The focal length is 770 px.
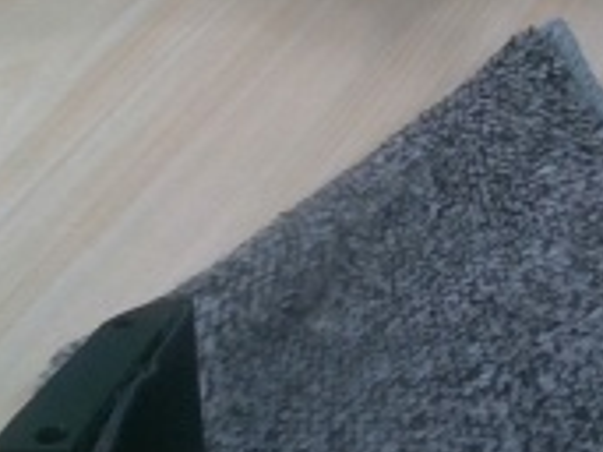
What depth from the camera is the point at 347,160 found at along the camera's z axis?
0.632 feet

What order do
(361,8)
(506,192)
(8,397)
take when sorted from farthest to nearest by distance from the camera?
1. (361,8)
2. (506,192)
3. (8,397)

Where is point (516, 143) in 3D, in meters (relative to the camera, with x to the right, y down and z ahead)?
(0.053, -0.020, 0.187)

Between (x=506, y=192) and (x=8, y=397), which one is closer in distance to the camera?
(x=8, y=397)

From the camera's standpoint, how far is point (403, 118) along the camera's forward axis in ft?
0.664

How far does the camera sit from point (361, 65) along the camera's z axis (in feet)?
0.701

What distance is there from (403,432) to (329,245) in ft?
0.153

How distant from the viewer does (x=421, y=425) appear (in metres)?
0.144

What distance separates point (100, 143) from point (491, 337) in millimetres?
104

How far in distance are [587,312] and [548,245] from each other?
0.019 metres

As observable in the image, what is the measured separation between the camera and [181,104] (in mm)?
201

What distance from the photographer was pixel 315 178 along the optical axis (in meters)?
0.189

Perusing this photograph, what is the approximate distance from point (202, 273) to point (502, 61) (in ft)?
0.330

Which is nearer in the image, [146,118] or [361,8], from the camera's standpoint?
[146,118]

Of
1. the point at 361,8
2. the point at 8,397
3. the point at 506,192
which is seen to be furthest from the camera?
the point at 361,8

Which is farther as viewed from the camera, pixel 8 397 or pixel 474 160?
pixel 474 160

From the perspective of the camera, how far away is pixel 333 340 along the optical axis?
155 millimetres

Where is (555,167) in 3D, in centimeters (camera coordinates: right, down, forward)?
(6.2, -1.4, 18.3)

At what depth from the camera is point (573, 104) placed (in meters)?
0.194

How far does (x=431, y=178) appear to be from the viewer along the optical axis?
18.2cm

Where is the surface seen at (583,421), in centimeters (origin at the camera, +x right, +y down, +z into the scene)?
(5.4, 3.7, 13.8)

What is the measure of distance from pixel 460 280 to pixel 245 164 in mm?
60

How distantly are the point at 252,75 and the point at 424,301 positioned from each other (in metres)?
0.082
